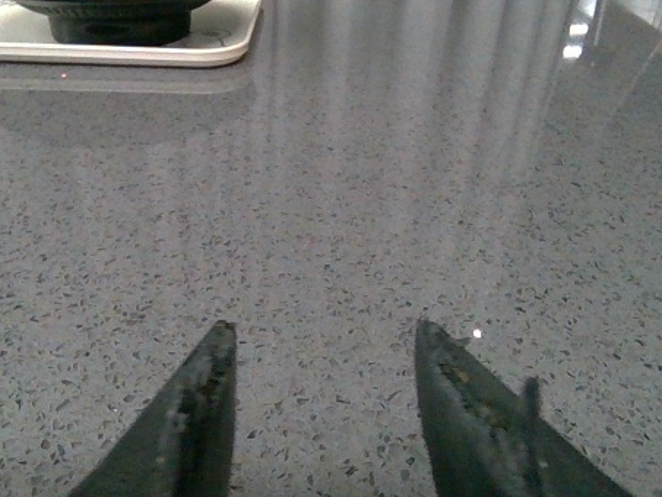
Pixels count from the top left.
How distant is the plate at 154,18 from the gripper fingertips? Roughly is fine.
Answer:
roughly 0.37 meters
